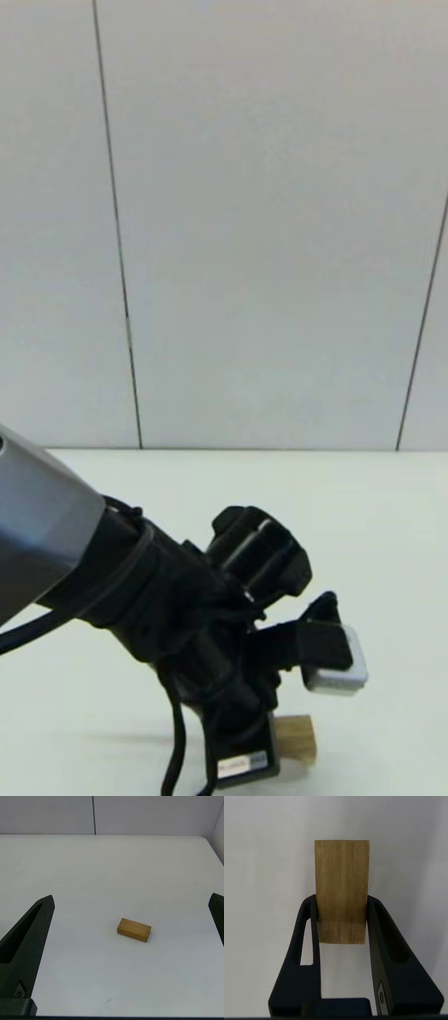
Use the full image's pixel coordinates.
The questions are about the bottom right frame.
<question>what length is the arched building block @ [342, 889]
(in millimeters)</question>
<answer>57</answer>
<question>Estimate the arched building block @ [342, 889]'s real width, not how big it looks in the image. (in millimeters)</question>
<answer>28</answer>
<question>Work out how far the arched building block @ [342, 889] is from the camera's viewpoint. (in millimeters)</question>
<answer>107</answer>
